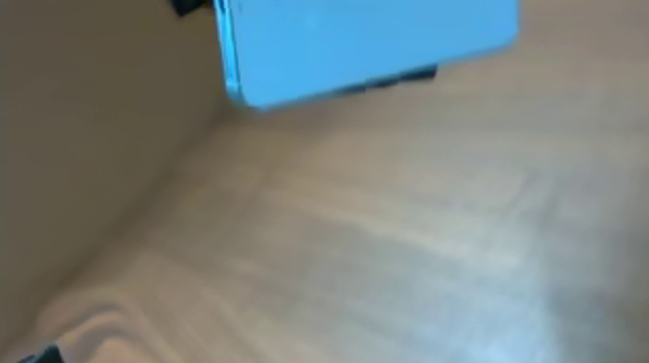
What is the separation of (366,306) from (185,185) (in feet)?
1.53

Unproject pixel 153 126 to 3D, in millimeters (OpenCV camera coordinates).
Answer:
(-255, -85, 1034)

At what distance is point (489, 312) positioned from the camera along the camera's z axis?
48.2cm

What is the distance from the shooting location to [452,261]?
1.773ft

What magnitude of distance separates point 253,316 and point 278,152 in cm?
26.0

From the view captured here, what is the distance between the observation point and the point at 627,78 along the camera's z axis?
0.56 meters

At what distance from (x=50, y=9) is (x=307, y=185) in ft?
1.52

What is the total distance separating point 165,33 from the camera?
1.03m

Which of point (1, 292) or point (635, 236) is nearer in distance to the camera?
point (635, 236)

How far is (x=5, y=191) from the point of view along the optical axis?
0.93 meters

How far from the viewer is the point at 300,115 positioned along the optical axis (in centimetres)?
89.3

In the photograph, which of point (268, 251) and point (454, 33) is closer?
point (454, 33)

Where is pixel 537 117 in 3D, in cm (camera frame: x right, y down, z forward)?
(19.6, -5.8, 59.5)

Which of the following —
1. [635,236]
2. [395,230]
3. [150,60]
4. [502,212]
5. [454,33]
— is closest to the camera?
[454,33]

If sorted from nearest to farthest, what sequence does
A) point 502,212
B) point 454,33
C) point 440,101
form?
point 454,33
point 502,212
point 440,101

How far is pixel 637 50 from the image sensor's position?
1.873 feet

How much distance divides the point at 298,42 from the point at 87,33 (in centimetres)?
83.2

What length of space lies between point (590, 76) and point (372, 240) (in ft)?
0.82

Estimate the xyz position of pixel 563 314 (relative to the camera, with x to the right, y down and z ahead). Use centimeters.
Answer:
(16.2, 9.0, 44.1)

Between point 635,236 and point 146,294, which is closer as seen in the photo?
point 635,236

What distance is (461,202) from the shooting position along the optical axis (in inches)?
22.97

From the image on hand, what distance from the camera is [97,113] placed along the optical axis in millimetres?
989

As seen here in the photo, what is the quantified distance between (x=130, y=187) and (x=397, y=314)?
0.60 m
